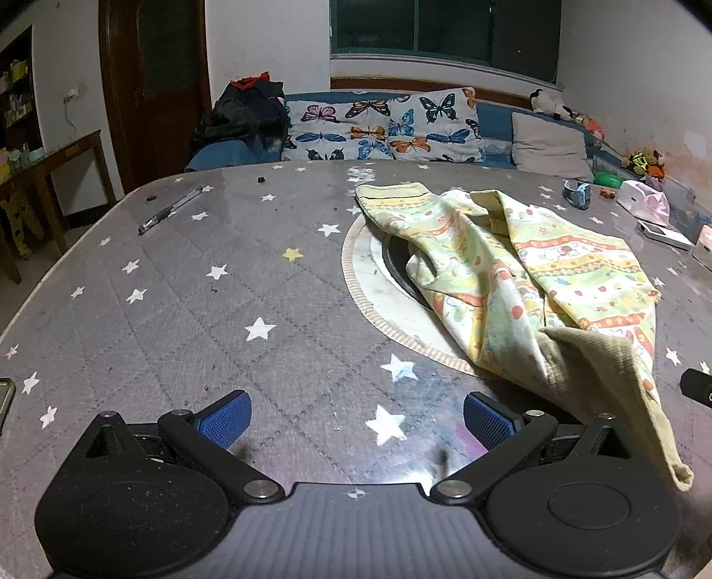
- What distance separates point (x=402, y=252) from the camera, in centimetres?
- 32.9 centimetres
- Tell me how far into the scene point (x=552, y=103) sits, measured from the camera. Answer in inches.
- 63.4 inches
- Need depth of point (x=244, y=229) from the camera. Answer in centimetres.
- 37.1 centimetres
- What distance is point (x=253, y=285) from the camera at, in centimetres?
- 28.9 centimetres
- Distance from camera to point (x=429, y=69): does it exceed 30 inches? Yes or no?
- yes
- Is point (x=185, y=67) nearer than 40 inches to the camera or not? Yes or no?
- no
